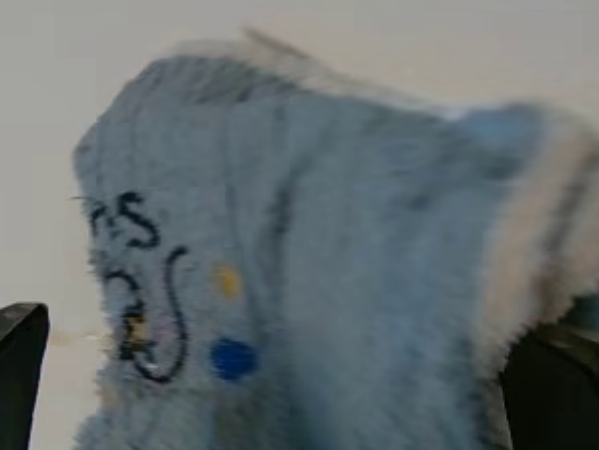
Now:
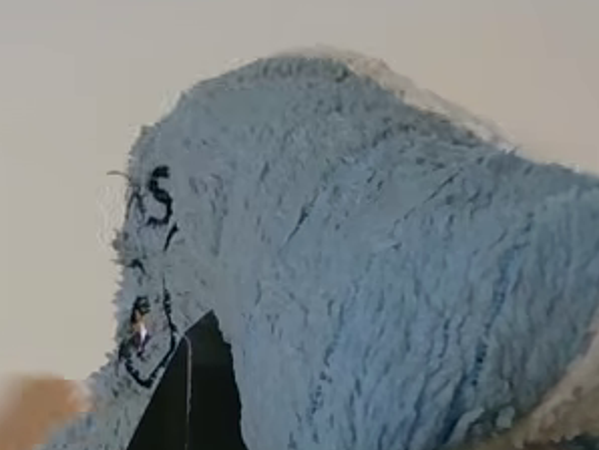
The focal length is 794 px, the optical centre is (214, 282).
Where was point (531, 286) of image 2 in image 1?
moved
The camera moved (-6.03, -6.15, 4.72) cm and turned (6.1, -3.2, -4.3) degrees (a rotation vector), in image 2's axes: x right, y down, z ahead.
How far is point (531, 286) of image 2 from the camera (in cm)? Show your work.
Same point in image 1: it moved, so can't triangulate
Depth ≈ 7.7 cm
